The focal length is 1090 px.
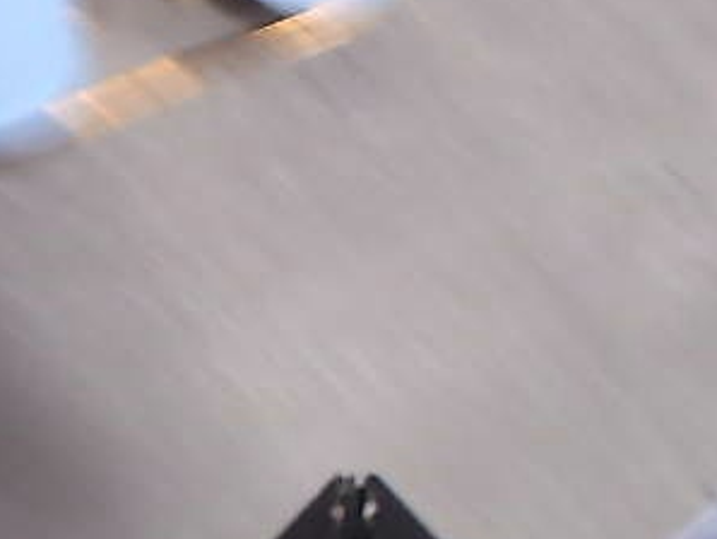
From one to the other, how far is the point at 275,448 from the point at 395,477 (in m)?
0.05

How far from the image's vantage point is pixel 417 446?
42.4 cm

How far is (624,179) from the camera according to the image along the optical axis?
0.52 meters

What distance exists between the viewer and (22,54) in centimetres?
36.7

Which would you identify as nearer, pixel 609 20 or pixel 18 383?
pixel 18 383

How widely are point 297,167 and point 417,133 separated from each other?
0.06 meters

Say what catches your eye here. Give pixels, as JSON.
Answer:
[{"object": "gold wire cup rack", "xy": [145, 85]}]

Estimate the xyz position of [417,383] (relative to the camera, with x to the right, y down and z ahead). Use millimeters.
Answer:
(24, 46, 438)

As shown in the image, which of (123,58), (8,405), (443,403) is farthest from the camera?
(123,58)

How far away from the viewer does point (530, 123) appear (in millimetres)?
518

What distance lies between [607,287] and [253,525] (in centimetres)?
19.2

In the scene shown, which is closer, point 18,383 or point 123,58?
point 18,383

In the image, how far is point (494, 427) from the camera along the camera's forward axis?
436 millimetres

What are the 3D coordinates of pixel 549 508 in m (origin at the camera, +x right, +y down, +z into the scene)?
(0.074, 0.093, 0.424)

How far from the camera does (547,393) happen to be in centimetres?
44.9

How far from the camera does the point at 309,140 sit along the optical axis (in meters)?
0.48

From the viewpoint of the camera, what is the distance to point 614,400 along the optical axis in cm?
45.5

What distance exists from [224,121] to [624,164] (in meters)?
0.19
